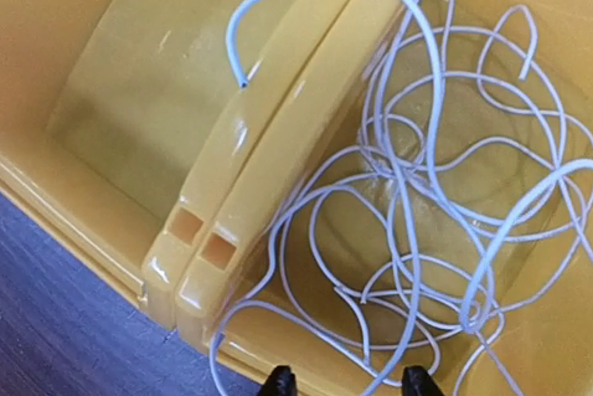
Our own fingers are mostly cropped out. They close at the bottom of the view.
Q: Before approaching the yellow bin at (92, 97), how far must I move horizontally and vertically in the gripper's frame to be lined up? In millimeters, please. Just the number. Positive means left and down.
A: 114, -48
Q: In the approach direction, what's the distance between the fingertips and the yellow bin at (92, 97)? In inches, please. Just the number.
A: 3.9
